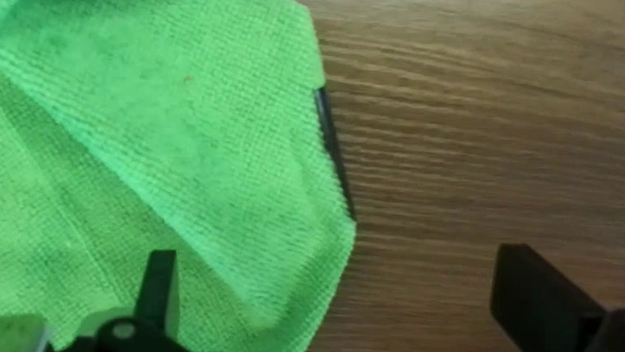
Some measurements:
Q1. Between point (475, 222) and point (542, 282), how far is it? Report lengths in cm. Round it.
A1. Approx. 9 cm

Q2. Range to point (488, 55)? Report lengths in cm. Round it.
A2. Approx. 22 cm

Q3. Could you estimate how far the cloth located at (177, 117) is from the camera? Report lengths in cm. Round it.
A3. Approx. 19 cm

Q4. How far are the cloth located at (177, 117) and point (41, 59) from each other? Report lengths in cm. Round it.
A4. Approx. 4 cm

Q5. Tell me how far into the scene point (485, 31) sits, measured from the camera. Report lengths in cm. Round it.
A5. Approx. 21 cm

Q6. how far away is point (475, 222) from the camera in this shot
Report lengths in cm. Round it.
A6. Approx. 23 cm

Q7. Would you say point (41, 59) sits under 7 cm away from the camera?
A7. No

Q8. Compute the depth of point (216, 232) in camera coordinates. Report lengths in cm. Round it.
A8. Approx. 20 cm

